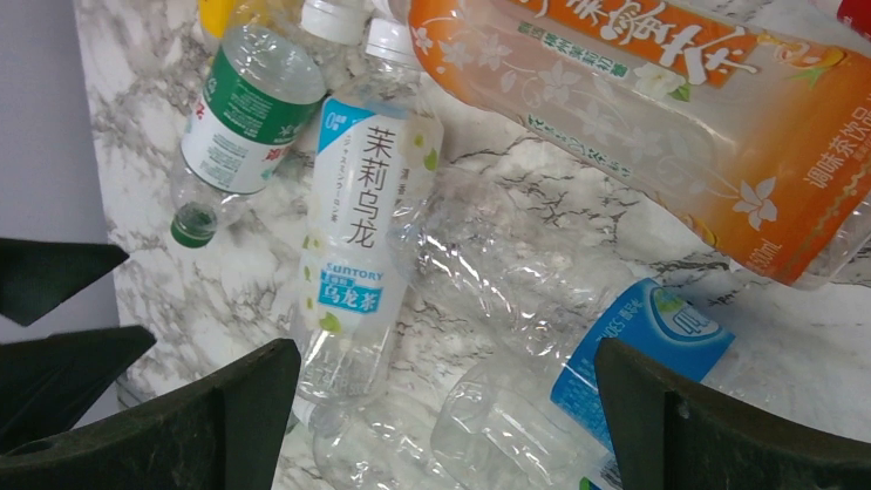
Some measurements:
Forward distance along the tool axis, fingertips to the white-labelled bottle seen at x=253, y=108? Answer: Around 0.190m
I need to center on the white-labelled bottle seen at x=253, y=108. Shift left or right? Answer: Left
